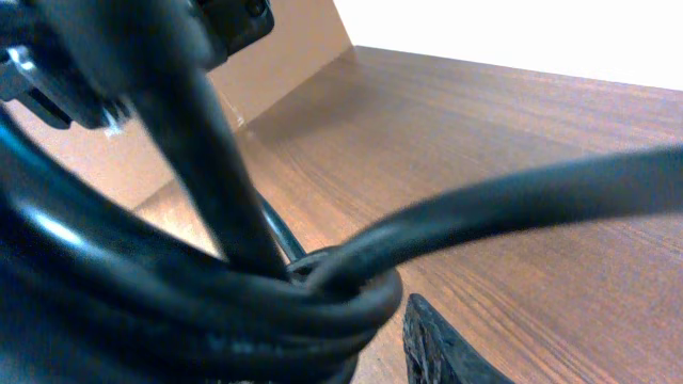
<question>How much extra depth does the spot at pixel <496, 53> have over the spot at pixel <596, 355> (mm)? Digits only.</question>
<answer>355</answer>
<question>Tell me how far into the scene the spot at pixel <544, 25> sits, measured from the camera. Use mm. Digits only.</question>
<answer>550</answer>
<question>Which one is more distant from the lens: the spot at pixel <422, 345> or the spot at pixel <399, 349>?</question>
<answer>spot at pixel <399, 349></answer>
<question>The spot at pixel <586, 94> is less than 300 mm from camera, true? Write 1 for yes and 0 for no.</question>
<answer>0</answer>
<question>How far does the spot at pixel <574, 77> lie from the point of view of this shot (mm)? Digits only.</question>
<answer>562</answer>
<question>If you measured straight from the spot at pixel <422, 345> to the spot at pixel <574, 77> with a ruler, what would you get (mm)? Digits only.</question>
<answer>649</answer>
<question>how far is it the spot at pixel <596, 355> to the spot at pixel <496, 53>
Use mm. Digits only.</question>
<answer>546</answer>
